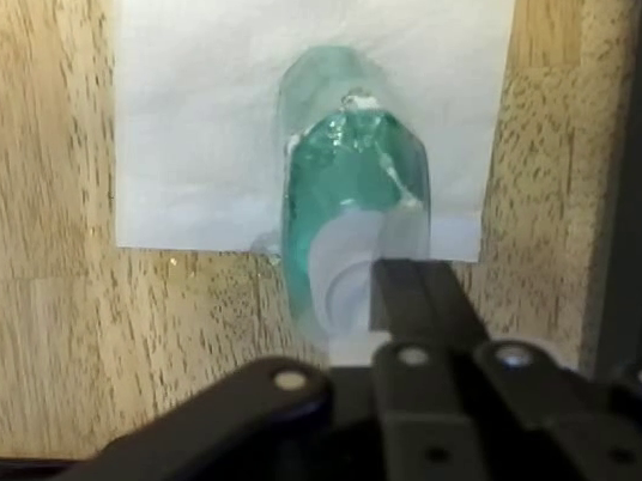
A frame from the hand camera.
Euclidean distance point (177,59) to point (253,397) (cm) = 22.2
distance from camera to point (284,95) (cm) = 30.5
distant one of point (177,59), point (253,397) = point (177,59)
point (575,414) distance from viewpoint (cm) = 11.0
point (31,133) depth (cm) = 32.4
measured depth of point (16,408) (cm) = 36.8
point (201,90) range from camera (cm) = 32.1
